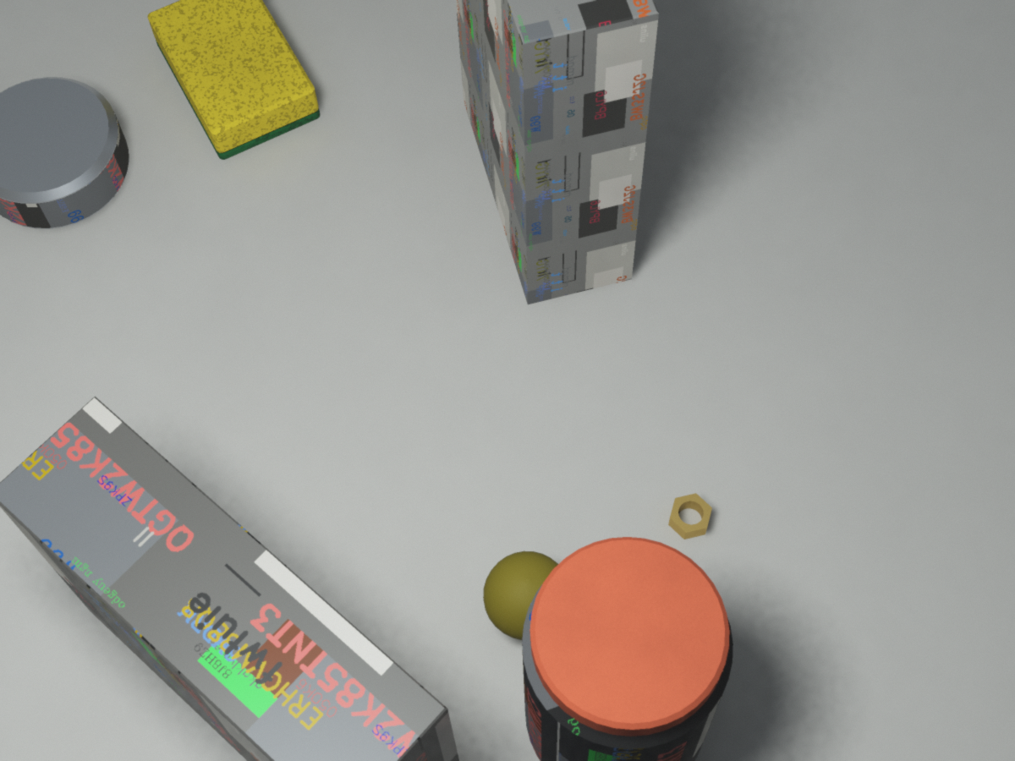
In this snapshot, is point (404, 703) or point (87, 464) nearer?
point (404, 703)

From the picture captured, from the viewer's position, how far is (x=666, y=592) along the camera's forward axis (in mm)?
620

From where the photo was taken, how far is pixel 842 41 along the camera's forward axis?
0.912 metres

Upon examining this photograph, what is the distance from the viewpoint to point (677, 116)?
0.891 meters

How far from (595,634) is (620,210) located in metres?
0.249

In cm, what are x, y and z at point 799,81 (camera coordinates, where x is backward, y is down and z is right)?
(-90.0, -17.5, 17.1)

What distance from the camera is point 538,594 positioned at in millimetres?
623

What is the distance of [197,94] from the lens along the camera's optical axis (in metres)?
0.871

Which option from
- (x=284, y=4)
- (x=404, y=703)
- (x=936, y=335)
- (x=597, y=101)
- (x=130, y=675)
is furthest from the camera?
(x=284, y=4)

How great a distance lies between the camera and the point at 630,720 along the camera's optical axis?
1.960 feet

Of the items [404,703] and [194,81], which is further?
[194,81]

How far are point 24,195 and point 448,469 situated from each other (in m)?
0.278

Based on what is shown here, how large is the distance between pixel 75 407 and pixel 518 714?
0.945 ft

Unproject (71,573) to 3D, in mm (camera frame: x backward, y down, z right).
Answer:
(-620, 78, -176)

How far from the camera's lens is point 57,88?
0.866m

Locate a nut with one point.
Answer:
(689, 504)

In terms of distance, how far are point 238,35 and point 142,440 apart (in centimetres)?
34.0

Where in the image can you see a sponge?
(234,71)

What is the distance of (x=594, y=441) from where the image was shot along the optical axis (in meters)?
0.801
